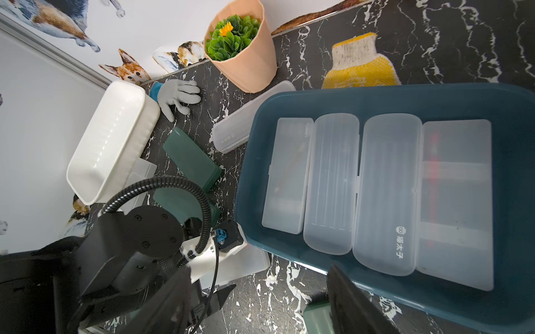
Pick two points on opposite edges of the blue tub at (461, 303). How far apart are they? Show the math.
Physical size ≈ 25.6 cm
Opposite edges: (384, 86), (384, 296)
Size in pixels = 296 − 86 = 210 px
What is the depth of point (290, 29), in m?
0.46
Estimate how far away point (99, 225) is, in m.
0.15
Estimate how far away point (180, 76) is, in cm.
60.9
